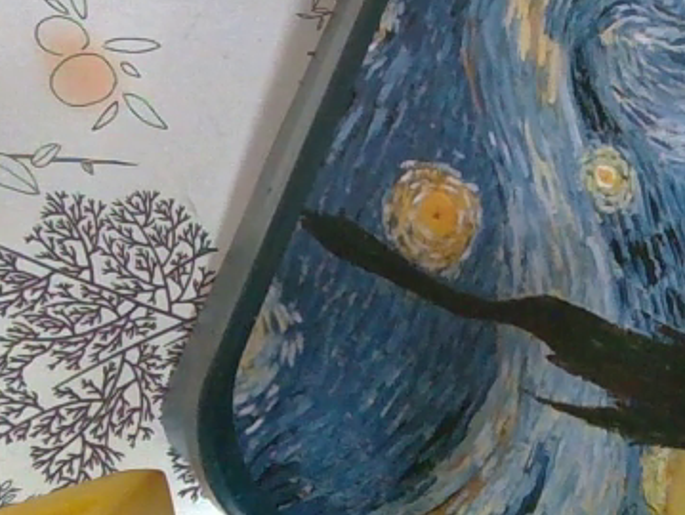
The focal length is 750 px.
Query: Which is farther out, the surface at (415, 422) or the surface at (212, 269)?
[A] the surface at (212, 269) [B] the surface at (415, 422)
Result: [A]
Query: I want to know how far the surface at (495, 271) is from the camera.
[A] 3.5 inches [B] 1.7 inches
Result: [A]
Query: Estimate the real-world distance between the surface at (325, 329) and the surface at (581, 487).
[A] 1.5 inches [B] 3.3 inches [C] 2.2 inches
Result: [A]
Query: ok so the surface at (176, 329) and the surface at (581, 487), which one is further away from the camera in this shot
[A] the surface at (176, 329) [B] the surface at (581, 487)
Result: [A]
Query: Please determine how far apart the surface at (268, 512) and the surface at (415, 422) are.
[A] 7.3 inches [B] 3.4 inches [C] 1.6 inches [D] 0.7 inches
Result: [D]
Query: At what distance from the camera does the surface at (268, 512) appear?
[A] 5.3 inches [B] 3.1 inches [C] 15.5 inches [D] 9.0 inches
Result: [B]
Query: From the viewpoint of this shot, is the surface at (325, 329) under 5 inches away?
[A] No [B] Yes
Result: [B]
